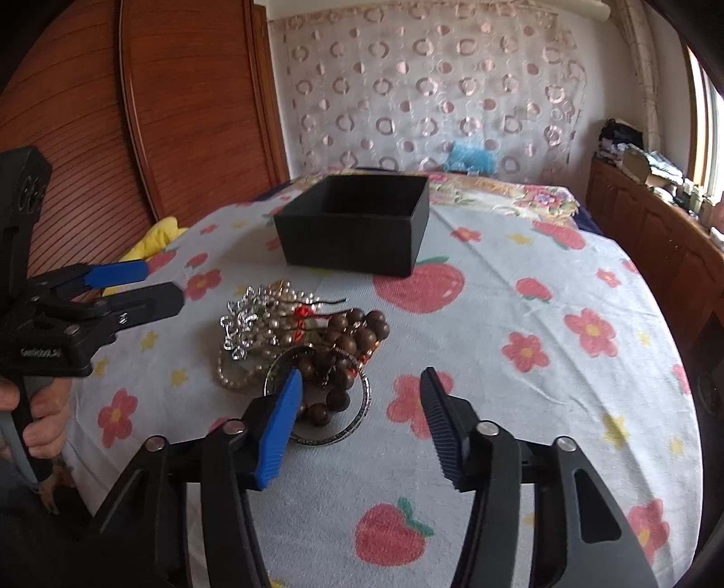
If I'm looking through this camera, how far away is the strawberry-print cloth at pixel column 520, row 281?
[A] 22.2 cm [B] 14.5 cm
A
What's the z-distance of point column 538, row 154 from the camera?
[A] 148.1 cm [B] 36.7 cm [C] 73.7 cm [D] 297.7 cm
A
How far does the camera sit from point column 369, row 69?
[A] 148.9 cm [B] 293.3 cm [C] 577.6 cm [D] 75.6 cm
A
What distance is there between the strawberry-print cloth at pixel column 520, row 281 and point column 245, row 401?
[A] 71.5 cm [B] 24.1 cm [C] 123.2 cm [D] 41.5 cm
B
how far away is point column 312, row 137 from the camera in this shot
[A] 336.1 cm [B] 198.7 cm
B
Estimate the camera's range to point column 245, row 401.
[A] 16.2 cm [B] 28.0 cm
A
